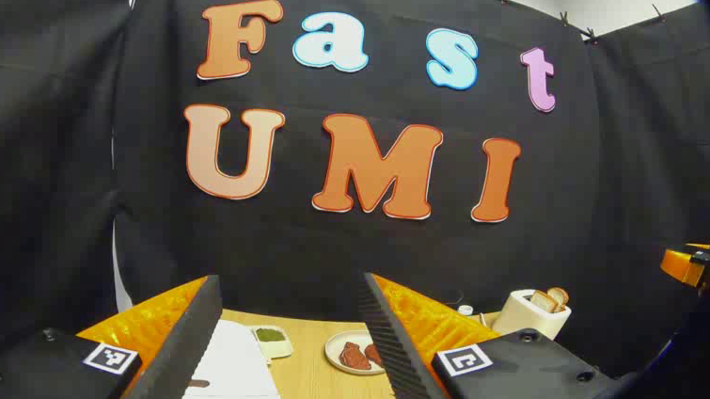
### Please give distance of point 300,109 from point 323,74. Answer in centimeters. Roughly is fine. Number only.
15

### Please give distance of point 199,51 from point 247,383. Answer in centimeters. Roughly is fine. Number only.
103

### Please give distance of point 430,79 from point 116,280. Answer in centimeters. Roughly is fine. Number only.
142

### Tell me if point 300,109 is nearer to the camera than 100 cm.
Yes

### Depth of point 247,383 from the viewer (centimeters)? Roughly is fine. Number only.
37

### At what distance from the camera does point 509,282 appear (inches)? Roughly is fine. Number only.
41

